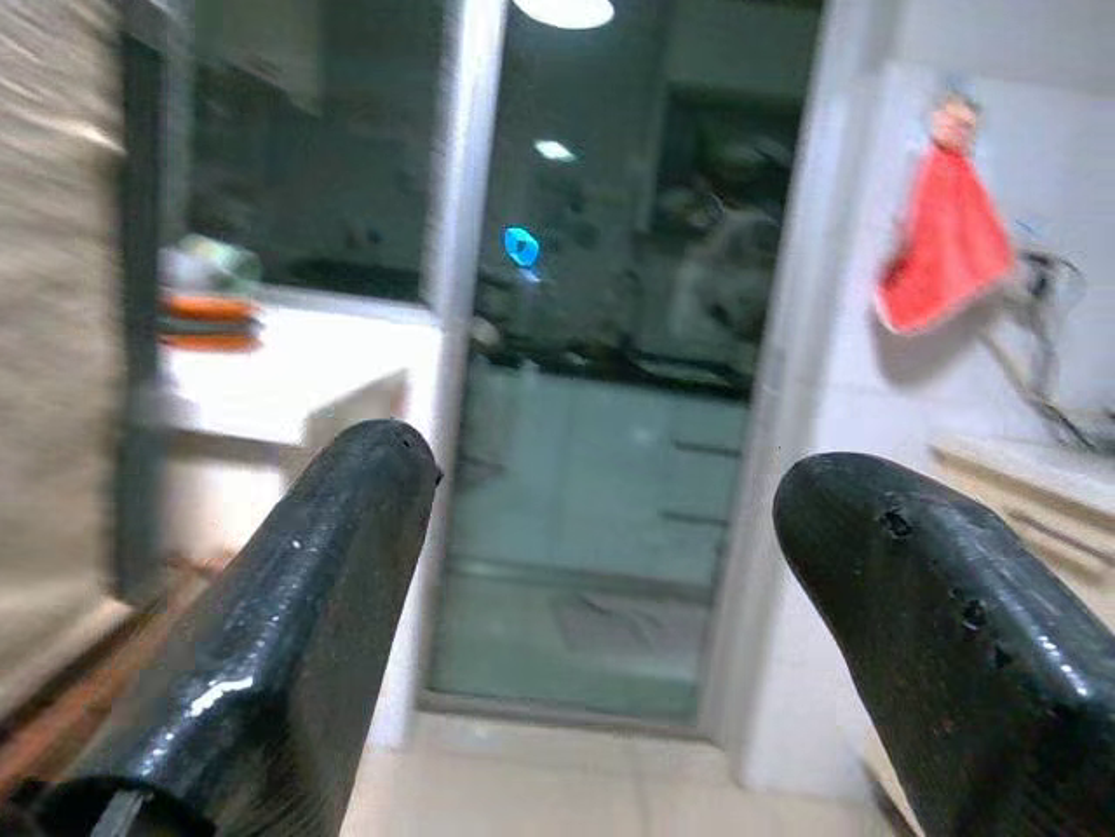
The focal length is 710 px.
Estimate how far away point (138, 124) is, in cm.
45.1
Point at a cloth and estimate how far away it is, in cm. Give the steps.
Location: (953, 257)
Endpoints: (927, 328), (978, 179)
Size in the image = √((978 - 927)² + (328 - 179)²) = 157 px
True size ≈ 20.6 cm
Depth = focal length × true size / size in the image = 710 × 20.6 / 157 = 93.2 cm
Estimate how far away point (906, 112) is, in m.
0.967
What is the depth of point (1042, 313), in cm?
98.4
